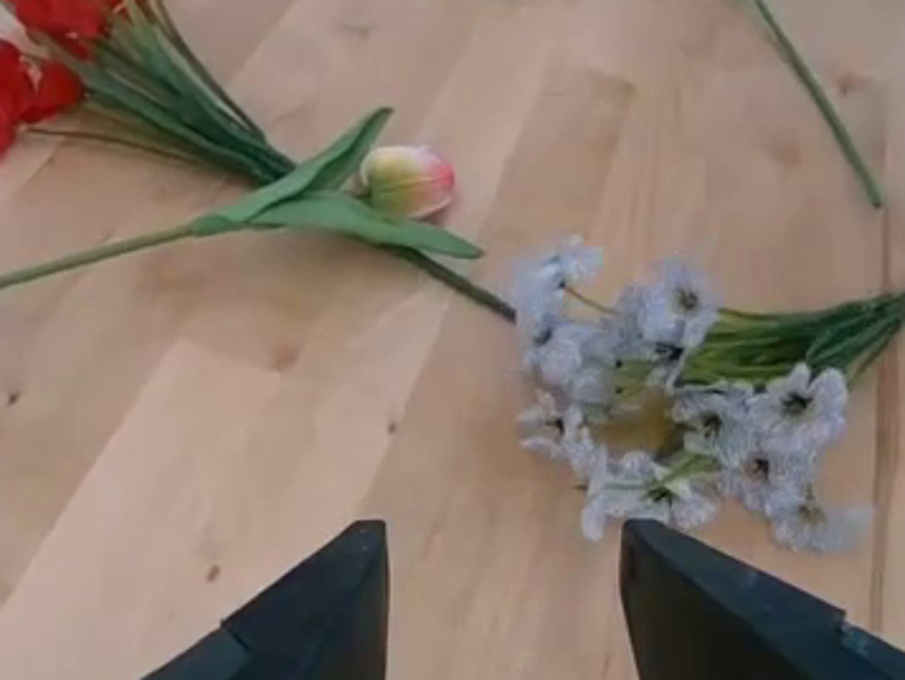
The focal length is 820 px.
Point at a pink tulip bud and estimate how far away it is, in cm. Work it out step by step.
Pixel: (404, 178)
Opposite edges: (358, 182), (455, 182)
Apparent span = 455 - 358 = 97 px
True span ≈ 4.2 cm
Distance = focal length × true span / apparent span = 820 × 4.2 / 97 = 35.5 cm
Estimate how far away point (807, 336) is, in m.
0.354
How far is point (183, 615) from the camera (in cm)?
26.8
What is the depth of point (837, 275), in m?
0.391
